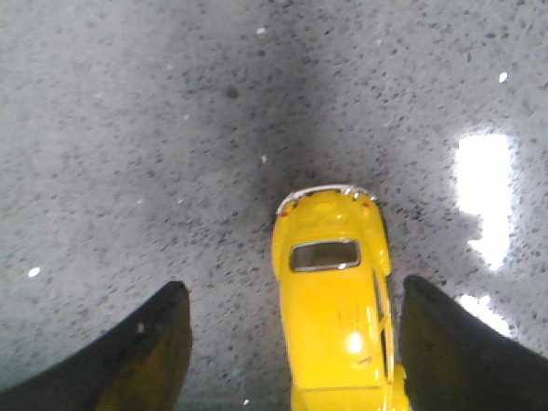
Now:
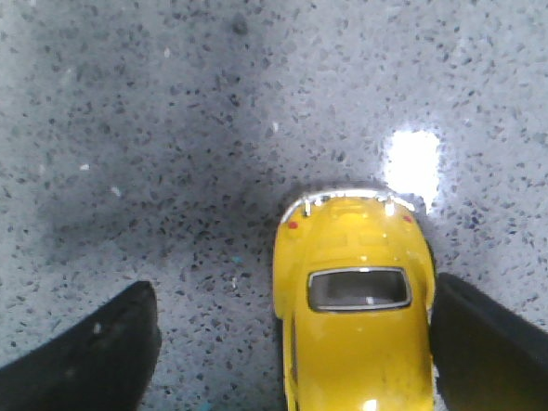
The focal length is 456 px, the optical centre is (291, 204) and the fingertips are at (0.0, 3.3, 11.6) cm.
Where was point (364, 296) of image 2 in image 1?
[328, 260]
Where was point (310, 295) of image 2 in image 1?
[291, 261]
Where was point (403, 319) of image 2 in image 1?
[352, 276]
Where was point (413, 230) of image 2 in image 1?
[370, 213]
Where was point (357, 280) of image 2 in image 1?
[323, 249]
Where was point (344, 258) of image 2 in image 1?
[315, 234]
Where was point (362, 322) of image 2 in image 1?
[325, 278]
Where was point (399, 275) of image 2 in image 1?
[354, 243]
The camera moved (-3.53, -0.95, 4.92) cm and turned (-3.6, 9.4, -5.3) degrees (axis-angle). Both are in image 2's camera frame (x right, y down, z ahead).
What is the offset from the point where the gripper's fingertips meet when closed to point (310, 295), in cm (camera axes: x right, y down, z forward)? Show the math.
In image 1: (291, 261)
Lens distortion: small
Without the rotation = (291, 261) rotated by (3.6, -9.4, 5.3) degrees = (212, 229)
Disparity in x = 212 - 310 = -98 px
Pixels from centre = 212 - 291 = -79 px
Depth = (focal length * move right - pixels from centre * move ahead) / disparity = (456 * (-3.53) - (-79) * 4.92) / (-98) = (-1609.68 - (-388.68)) / (-98) = -1221 / (-98) = 12.5 cm
Right of the camera = (x - centre x) * depth / focal length = (310 - 291) * 12.5 / 456 = 0.5 cm
Down from the camera = (y - centre y) * depth / focal length = (295 - 204) * 12.5 / 456 = 2.5 cm
From the fingertips = (right, down, depth) - fingertips = (0.5, 2.5, 12.5) - (0.0, 3.3, 11.6) = (0.5, -0.8, 0.9) cm
Between the fingers? maybe
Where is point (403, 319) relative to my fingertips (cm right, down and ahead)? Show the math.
In image 1: (352, 276)
Lens distortion: small
Without the rotation = (352, 276) rotated by (3.6, -9.4, 5.3) degrees = (271, 248)
Disparity in x = 271 - 403 = -132 px
Pixels from centre = 271 - 291 = -20 px
Depth = (focal length * move right - pixels from centre * move ahead) / disparity = (456 * (-3.53) - (-20) * 4.92) / (-132) = (-1609.68 - (-98.4)) / (-132) = -1511.28 / (-132) = 11.4 cm
Right of the camera = (x - centre x) * depth / focal length = (403 - 291) * 11.4 / 456 = 2.8 cm
Down from the camera = (y - centre y) * depth / focal length = (319 - 204) * 11.4 / 456 = 2.9 cm
From the fingertips = (right, down, depth) - fingertips = (2.8, 2.9, 11.4) - (0.0, 3.3, 11.6) = (2.8, -0.4, -0.2) cm
Between the fingers? maybe
